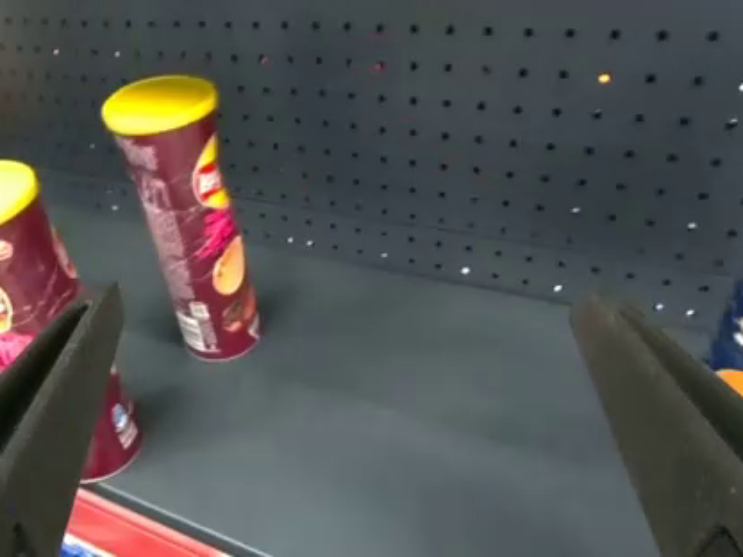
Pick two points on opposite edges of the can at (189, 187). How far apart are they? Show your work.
True span ≈ 20.9 cm
Edges: (150, 79), (249, 349)
Span in the image = √((249 - 150)² + (349 - 79)²) = 288 px
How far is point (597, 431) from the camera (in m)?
0.38
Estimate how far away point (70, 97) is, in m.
0.58
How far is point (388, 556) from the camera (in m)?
0.33
